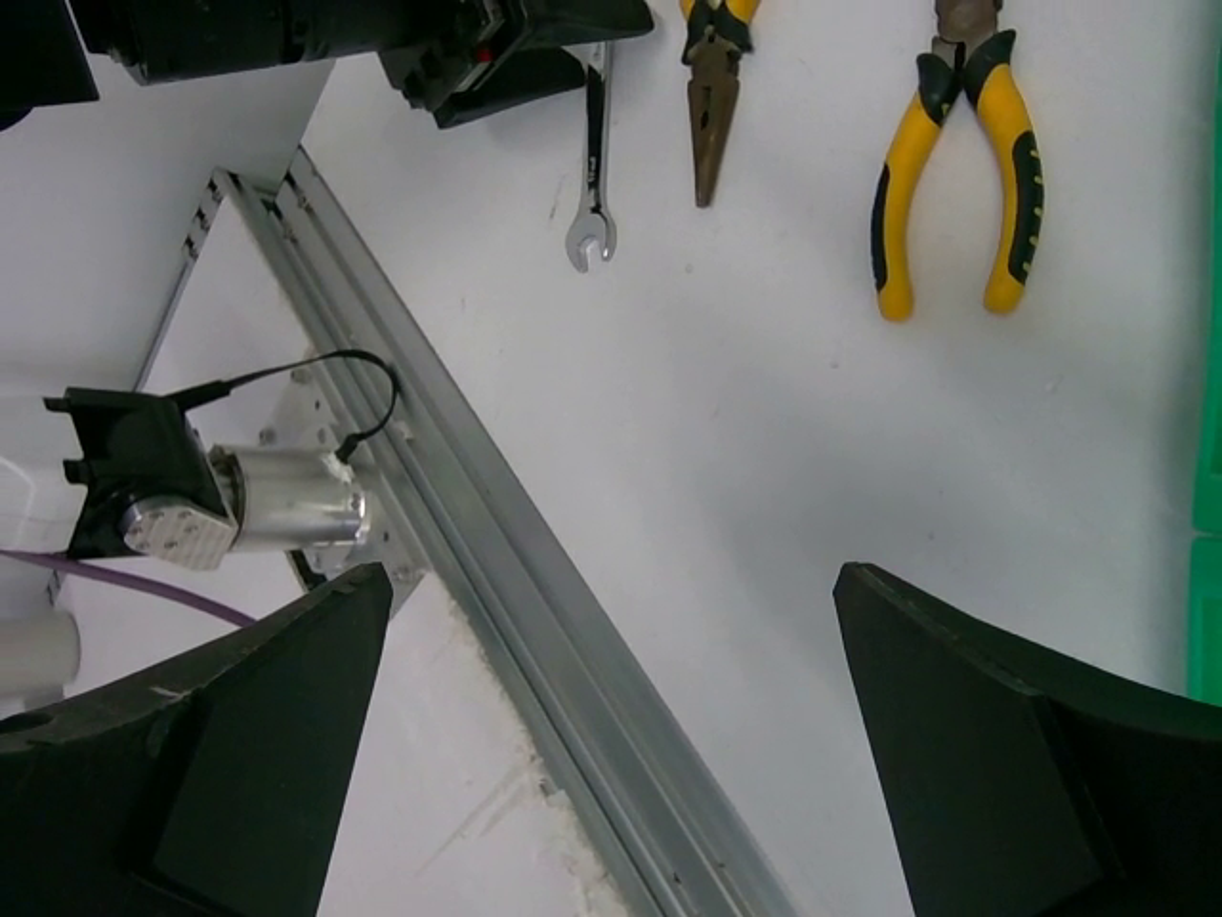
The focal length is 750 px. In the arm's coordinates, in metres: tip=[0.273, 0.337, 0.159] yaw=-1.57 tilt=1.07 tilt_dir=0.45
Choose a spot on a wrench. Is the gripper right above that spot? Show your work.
Wrench: at (598, 163)
Where the gripper would land: (897, 548)
Error right in the image: about -0.138 m
Error up in the image: about 0.190 m
Image right, in the arm's axes = (cos(yaw), sin(yaw)) = (cos(-1.57), sin(-1.57)) = (0.001, -1.000)
Image up, in the arm's axes = (-sin(yaw), cos(yaw)) = (1.000, 0.001)
Move = error right * image right + error up * image up = -0.138 * (0.001, -1.000) + 0.190 * (1.000, 0.001) = (0.190, 0.138) m
Goal = tip + move = (0.273, 0.337) + (0.190, 0.138) = (0.463, 0.475) m
Length of the move = sqrt(0.190^2 + 0.138^2) = 0.235 m
Lined up (within 0.02 m)? 0.235 >= 0.02, so no
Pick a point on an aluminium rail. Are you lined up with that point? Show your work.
Aluminium rail: at (476, 575)
Where the gripper would land: (897, 548)
Error right in the image: about -0.240 m
Error up in the image: about -0.019 m
Image right, in the arm's axes = (cos(yaw), sin(yaw)) = (cos(-1.57), sin(-1.57)) = (0.001, -1.000)
Image up, in the arm's axes = (-sin(yaw), cos(yaw)) = (1.000, 0.001)
Move = error right * image right + error up * image up = -0.240 * (0.001, -1.000) + (-0.019) * (1.000, 0.001) = (-0.019, 0.240) m
Goal = tip + move = (0.273, 0.337) + (-0.019, 0.240) = (0.254, 0.577) m
Length of the move = sqrt((-0.019)^2 + 0.240^2) = 0.241 m
Lined up (within 0.02 m)? 0.241 >= 0.02, so no
